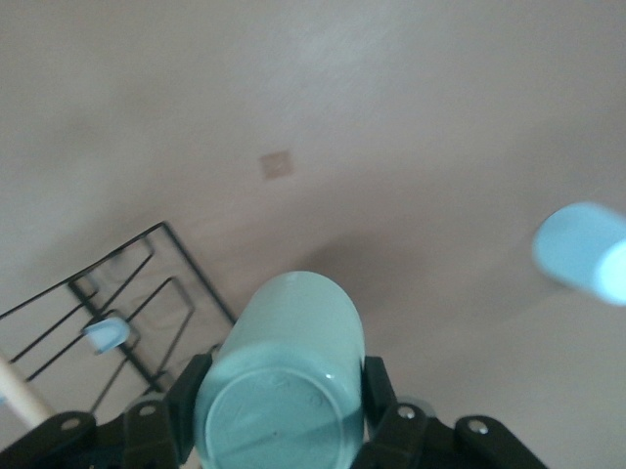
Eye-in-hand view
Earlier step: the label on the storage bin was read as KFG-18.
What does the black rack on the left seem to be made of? It seems to be made of metal wire or thin metal bars.
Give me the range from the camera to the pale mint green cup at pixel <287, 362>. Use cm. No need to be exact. Estimated at 12 cm.
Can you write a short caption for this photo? A black gripper holds a pale cup above a plain light surface, with a dark rack and another cup nearby.
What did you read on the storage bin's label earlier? The storage bin's label read KFG-18.
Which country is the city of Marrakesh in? Morocco
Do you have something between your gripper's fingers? Yes, I have a cup between my gripper's fingers.
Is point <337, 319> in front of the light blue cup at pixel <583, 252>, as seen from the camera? Yep
